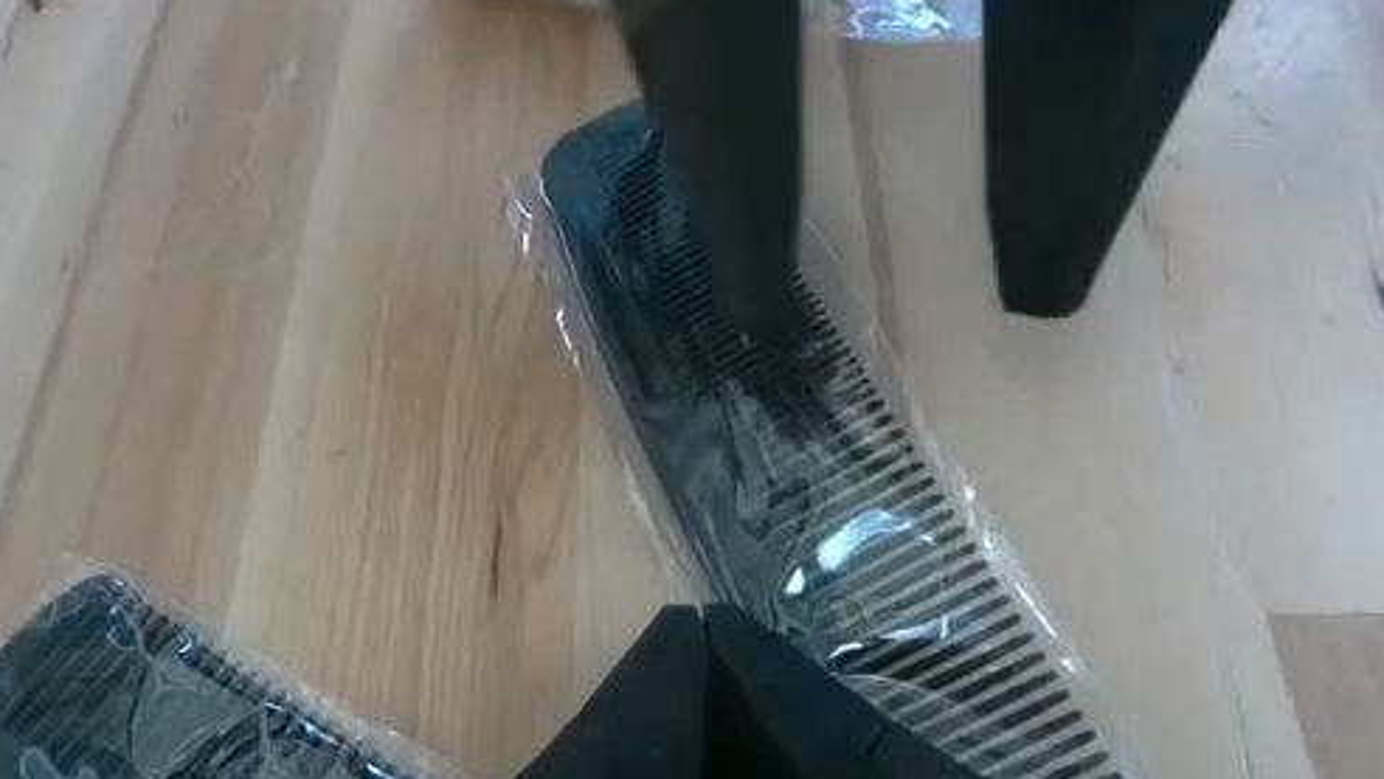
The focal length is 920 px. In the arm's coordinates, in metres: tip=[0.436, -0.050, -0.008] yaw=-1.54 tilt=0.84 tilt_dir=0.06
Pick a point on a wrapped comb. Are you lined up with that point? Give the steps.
Wrapped comb: pixel (817, 507)
Going straight down, the gripper lands at: (711, 651)
Error right in the picture ≈ 0.015 m
Error up in the picture ≈ 0.019 m
Picture right, in the arm's axes = (cos(yaw), sin(yaw)) = (cos(-1.54), sin(-1.54)) = (0.031, -1.000)
Picture up, in the arm's axes = (-sin(yaw), cos(yaw)) = (1.000, 0.031)
Move = error right · picture right + error up · picture up = 0.015 · (0.031, -1.000) + 0.019 · (1.000, 0.031) = (0.019, -0.014) m
Target = tip + move = (0.436, -0.050) + (0.019, -0.014) = (0.455, -0.064) m
Distance to move = √(0.019² + (-0.014)²) = 0.024 m
Lined up (within 0.02 m)? 0.024 ≥ 0.02, so no
